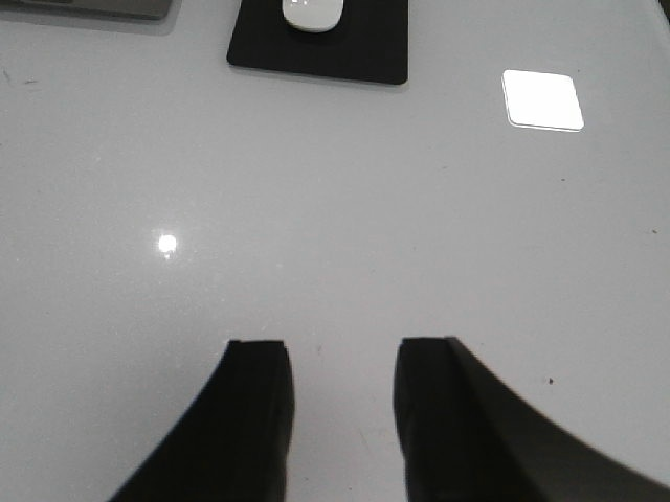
Camera distance of the point at x=126, y=329?

0.328 meters.

Camera distance of the point at x=417, y=486?

0.085 meters.

Camera distance of the point at x=291, y=73?

0.461 meters.

Camera distance of the point at x=532, y=28?

0.524 meters.

Camera distance of the point at x=326, y=64?

0.469 meters.

Camera distance of the point at x=76, y=394?

0.306 meters.

How far off is the point at x=389, y=120 from whoever took this picture?

0.441 meters.

Estimate the real-world distance between the point at x=291, y=73 and the point at x=76, y=394.

0.307 meters.

